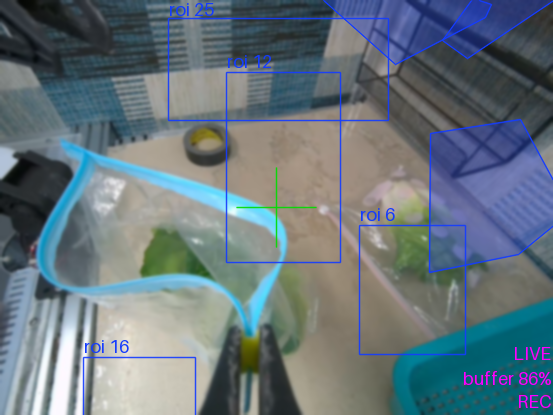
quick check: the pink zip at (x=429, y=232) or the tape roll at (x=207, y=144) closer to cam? The pink zip, by the look of it.
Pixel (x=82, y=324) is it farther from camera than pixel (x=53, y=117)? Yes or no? No
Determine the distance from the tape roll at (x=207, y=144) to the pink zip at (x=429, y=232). Straight line: 46.3 centimetres.
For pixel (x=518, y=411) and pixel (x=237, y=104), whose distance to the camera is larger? Pixel (x=237, y=104) lies farther out.
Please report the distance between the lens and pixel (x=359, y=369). I'd estimate 34.4 centimetres.
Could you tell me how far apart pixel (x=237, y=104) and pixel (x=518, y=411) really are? ~73.6 centimetres
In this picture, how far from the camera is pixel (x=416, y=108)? 64.2 centimetres from the camera.
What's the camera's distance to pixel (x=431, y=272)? Depth: 38.9 centimetres.
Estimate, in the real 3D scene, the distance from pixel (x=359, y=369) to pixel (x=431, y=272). It comes to 16.9 centimetres.
